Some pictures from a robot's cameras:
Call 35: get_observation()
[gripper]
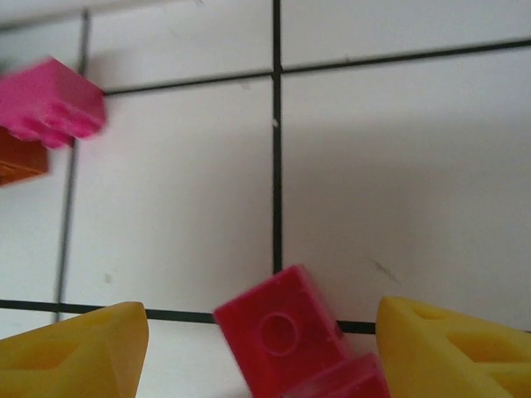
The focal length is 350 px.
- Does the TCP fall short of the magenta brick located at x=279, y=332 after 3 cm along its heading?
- No
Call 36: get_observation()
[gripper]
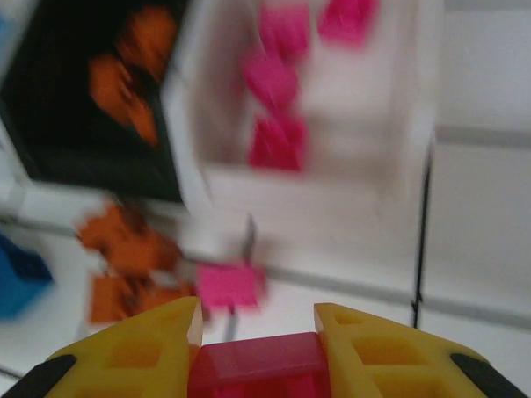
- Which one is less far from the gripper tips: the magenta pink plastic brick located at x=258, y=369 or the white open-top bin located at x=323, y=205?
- The magenta pink plastic brick
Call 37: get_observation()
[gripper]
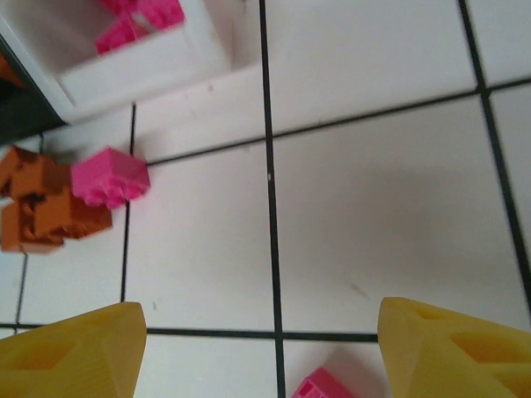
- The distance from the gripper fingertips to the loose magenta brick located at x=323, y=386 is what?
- 6.4 cm
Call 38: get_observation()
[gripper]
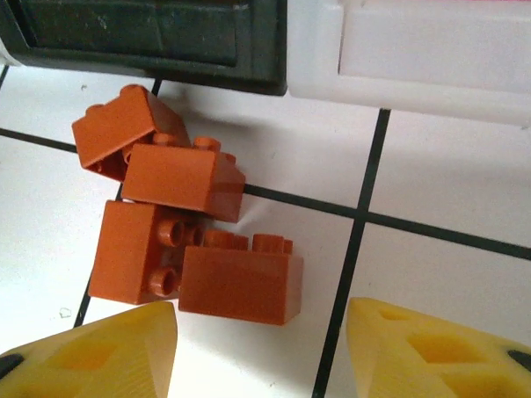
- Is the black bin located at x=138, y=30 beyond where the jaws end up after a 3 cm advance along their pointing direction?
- Yes
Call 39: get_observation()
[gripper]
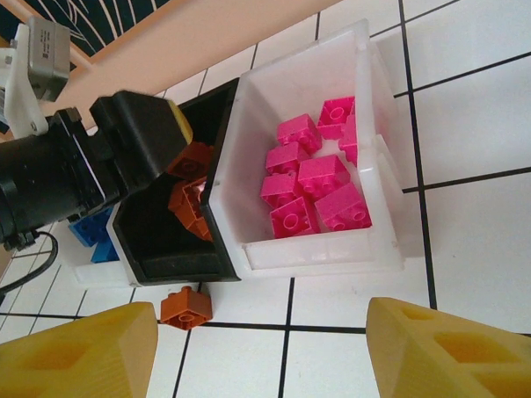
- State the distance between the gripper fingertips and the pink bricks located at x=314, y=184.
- 19.2 cm
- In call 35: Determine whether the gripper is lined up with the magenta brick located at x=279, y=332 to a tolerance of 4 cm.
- Yes
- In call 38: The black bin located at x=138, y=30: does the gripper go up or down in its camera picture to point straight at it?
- Up
